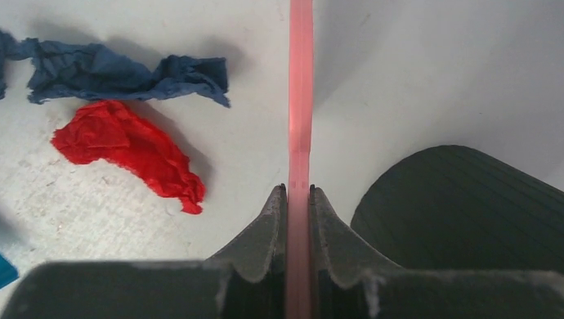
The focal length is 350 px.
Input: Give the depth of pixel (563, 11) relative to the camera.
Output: 29.6 centimeters.
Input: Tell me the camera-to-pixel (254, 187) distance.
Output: 30.9 centimeters.
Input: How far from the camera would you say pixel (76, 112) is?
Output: 24.0 centimeters.
